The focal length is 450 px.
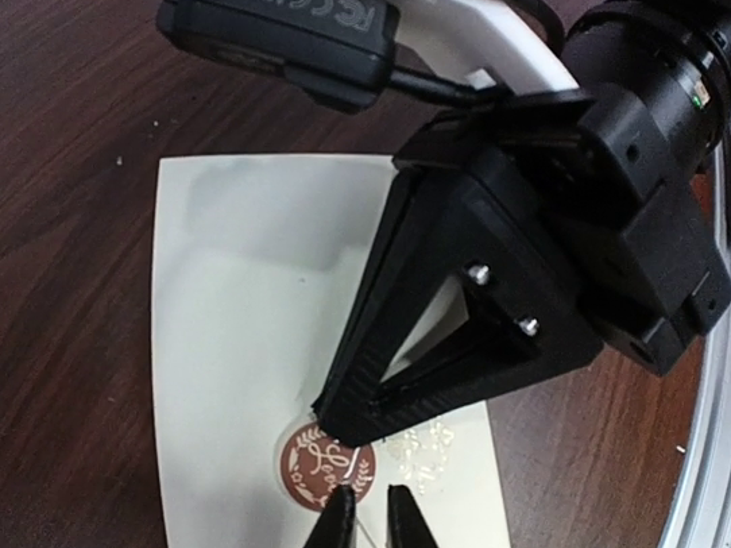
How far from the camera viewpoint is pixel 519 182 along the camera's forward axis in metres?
0.094

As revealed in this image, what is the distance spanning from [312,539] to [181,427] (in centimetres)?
7.2

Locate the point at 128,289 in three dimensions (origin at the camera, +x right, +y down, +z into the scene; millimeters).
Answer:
(-79, 5, 137)

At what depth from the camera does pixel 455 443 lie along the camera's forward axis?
14.4cm

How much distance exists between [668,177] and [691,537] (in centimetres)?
18.8

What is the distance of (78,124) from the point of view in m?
0.155

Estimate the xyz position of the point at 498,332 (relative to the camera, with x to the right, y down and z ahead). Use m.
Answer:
(0.040, 0.018, 0.131)

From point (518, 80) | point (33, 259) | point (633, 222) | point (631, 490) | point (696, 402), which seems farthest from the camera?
point (696, 402)

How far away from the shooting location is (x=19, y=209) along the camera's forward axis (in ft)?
0.445

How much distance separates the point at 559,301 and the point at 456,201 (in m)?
0.038

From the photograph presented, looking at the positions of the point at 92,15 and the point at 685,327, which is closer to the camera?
the point at 685,327

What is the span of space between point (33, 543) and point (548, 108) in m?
0.184

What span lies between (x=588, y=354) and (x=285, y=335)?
93 millimetres

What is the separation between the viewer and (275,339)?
0.471ft

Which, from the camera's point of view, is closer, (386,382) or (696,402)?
(386,382)

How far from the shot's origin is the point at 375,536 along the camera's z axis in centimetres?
12.6

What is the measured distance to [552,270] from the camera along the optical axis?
10.2 centimetres

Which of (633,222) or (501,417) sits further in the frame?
(501,417)

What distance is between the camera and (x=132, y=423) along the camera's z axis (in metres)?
0.122

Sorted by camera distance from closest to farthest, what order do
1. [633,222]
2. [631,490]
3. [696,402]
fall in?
[633,222], [631,490], [696,402]

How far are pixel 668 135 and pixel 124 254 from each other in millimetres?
167

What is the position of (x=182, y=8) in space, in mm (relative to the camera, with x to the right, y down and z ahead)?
(-37, -54, 76)

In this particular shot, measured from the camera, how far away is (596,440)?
15.8 cm
